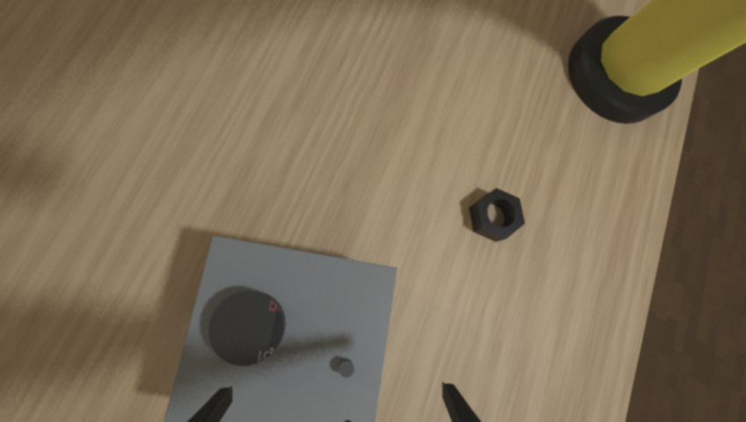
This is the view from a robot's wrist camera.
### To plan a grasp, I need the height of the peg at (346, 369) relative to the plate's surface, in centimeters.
0.8

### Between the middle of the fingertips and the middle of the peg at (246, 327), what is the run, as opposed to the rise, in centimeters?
4.6

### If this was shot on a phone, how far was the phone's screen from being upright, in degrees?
76

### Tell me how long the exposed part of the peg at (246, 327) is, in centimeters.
1.2

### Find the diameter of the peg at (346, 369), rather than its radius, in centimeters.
0.8

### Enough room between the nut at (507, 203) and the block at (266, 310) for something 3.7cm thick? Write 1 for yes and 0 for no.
1

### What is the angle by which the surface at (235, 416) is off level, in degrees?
0

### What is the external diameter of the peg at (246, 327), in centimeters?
3.4

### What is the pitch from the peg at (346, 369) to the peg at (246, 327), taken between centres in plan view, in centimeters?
5.2

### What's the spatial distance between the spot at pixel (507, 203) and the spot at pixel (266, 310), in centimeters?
18.1

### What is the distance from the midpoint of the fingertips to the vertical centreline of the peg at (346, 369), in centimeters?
0.6

